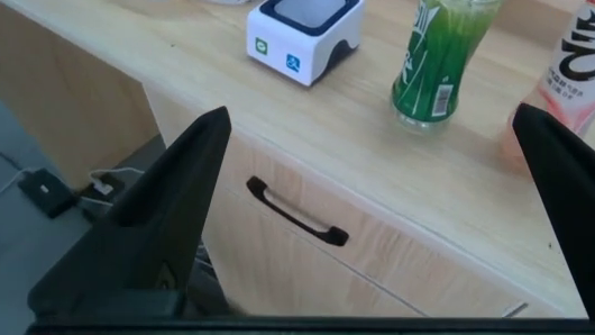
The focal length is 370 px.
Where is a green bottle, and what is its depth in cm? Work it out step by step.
Pixel: (450, 32)
Opposite edges: (416, 15), (484, 35)
Span in pixels = sqrt((484 - 416)^2 + (35 - 15)^2) = 71 px
True span: about 5.9 cm
Distance = focal length * true span / span in pixels = 370 * 5.9 / 71 = 30.7 cm
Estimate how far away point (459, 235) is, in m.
0.345
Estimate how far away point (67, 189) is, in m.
1.447
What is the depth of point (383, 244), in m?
0.372
